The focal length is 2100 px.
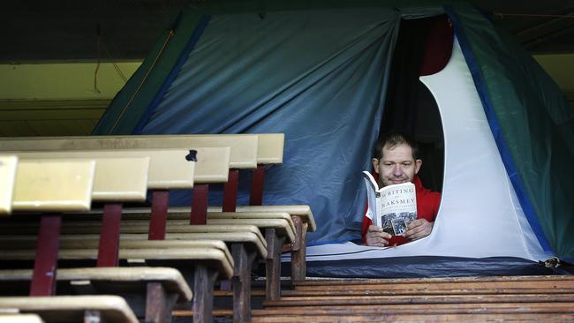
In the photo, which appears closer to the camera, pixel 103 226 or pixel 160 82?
pixel 103 226

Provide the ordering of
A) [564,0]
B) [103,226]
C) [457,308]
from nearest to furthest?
[103,226] → [457,308] → [564,0]

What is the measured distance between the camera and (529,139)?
32.9ft

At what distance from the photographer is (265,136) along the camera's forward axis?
29.7 feet

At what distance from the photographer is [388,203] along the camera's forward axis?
955 centimetres

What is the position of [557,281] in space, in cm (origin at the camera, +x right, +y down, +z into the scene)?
(106, 47, 821)

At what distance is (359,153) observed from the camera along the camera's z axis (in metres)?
10.7

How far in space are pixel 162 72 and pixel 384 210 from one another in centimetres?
198

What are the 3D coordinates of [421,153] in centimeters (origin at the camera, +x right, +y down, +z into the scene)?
(89, -6, 1387)

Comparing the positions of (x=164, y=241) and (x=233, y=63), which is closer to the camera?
(x=164, y=241)

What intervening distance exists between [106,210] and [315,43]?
528 cm

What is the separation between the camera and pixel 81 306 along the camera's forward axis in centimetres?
512

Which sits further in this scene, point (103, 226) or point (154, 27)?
point (154, 27)

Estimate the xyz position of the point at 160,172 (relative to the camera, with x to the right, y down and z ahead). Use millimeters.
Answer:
(-396, 34, 6555)

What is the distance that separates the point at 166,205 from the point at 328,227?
3641 millimetres

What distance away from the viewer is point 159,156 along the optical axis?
21.8 ft

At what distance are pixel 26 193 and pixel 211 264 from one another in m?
1.09

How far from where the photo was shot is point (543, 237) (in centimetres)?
947

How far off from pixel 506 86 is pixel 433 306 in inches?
127

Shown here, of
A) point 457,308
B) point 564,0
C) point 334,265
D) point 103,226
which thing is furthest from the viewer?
point 564,0

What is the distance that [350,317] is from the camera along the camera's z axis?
7105mm

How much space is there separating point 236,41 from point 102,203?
5231mm

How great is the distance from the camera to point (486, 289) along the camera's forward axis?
784 centimetres
